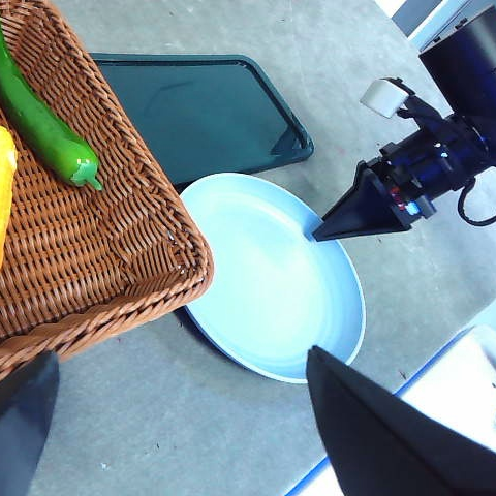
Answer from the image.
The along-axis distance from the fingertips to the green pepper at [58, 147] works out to 238 mm.
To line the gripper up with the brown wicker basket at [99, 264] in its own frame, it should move 64 mm left and 61 mm down.
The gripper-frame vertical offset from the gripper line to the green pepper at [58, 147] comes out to 21 mm up.
